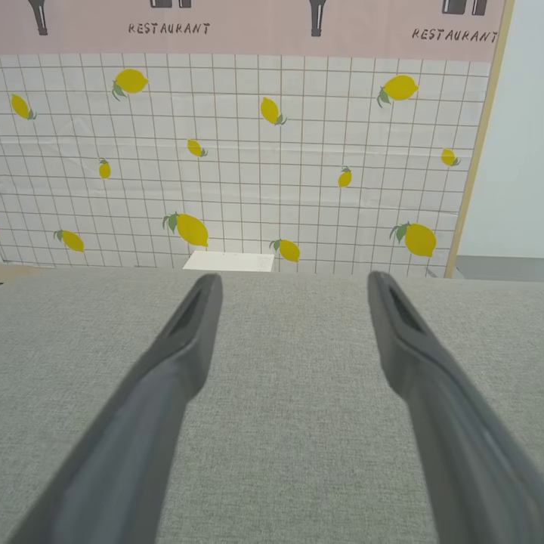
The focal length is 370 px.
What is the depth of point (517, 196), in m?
1.04
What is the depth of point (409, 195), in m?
0.90
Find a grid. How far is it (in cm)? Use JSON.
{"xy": [259, 190], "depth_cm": 91.7}
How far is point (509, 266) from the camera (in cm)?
114.3
